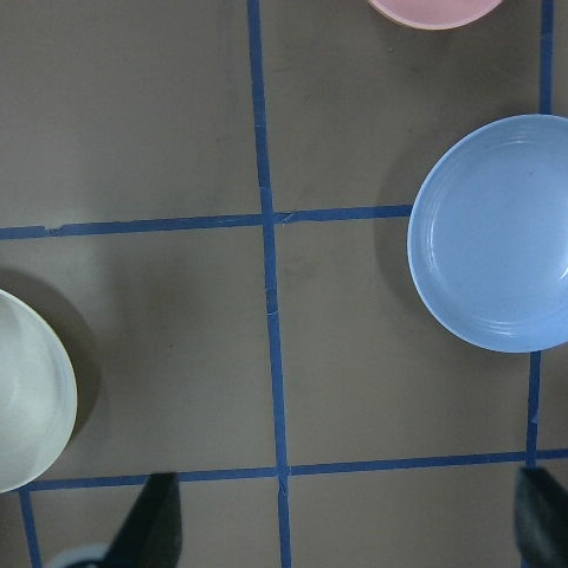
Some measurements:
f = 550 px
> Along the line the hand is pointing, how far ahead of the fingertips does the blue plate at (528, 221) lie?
Approximately 32.9 centimetres.
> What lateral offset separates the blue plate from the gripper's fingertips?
Right: 18.3 centimetres.
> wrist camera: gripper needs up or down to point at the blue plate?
Up.
